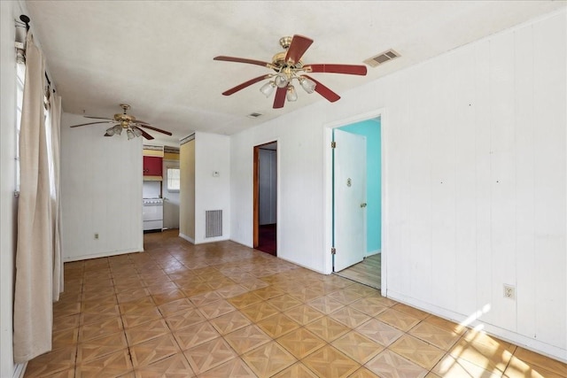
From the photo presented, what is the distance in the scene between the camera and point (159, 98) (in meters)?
3.67

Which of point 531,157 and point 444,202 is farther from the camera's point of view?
point 444,202

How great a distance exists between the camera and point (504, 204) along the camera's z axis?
2.12m

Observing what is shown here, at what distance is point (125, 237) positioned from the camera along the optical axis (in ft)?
16.4

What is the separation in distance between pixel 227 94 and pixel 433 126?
6.71 feet

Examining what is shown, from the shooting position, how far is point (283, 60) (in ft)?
6.49

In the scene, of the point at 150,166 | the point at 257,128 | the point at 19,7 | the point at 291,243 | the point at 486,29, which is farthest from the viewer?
the point at 150,166

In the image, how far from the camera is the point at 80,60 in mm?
2629

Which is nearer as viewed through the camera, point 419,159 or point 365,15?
point 365,15

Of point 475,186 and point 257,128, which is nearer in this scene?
point 475,186

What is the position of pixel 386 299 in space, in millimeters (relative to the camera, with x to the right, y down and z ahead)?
(1166, 1251, 2879)

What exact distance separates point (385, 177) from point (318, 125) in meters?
1.35

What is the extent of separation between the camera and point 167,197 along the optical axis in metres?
8.02

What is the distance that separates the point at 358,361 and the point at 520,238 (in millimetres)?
1615

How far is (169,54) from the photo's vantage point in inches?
98.7

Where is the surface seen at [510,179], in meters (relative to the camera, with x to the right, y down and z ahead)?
(1.86, -0.08, 2.09)

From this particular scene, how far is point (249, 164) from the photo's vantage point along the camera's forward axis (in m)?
5.43

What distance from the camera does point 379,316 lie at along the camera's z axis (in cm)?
250

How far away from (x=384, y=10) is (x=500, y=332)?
2.74 meters

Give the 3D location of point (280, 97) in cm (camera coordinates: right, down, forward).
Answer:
(-3, -86, 241)

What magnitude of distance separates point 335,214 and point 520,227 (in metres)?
2.05

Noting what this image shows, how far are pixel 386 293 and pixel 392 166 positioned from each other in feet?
4.78

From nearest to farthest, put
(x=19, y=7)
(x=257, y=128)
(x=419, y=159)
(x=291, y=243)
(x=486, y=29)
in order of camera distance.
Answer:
(x=19, y=7) < (x=486, y=29) < (x=419, y=159) < (x=291, y=243) < (x=257, y=128)
